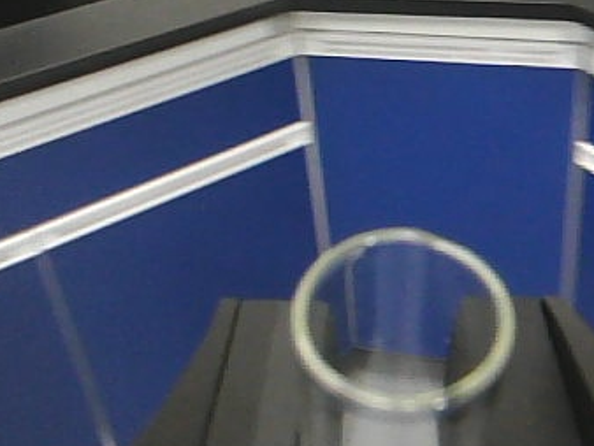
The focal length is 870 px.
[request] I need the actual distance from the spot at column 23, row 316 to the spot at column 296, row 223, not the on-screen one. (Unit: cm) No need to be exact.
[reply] 39
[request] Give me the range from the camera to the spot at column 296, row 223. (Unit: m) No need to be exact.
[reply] 1.31
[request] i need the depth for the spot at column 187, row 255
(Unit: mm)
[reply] 1229
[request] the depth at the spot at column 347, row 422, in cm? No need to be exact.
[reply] 9
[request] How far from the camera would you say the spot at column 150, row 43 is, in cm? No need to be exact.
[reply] 102
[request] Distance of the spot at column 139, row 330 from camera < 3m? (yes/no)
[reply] Yes
